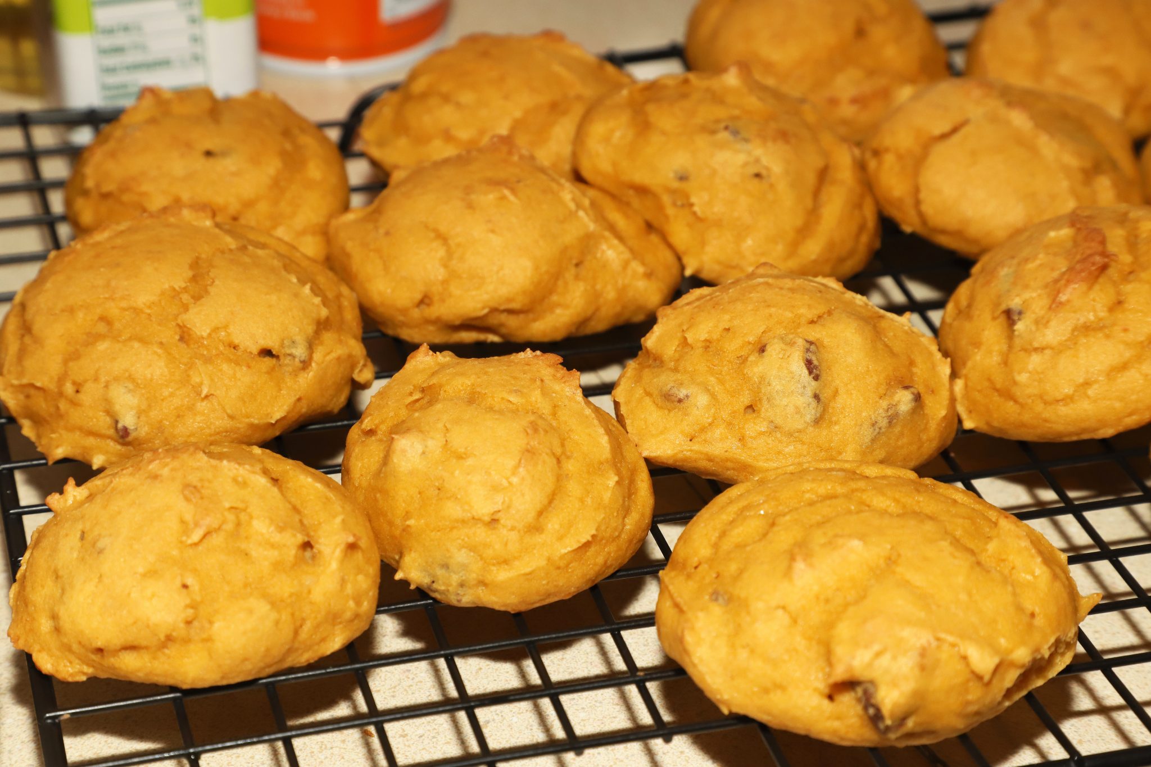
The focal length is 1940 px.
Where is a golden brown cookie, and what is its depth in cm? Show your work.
Pixel: (866, 604)
Edge pixels: (662, 590), (1080, 617)
Size in the image = sqrt((1080 - 662)^2 + (617 - 590)^2) = 419 px
Real size ≈ 6.6 cm
Distance from the camera = focal length * real size / size in the image = 1940 * 6.6 / 419 = 30.6 cm
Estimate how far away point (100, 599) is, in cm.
30.4
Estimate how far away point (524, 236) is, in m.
0.367
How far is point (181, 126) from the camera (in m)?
0.391
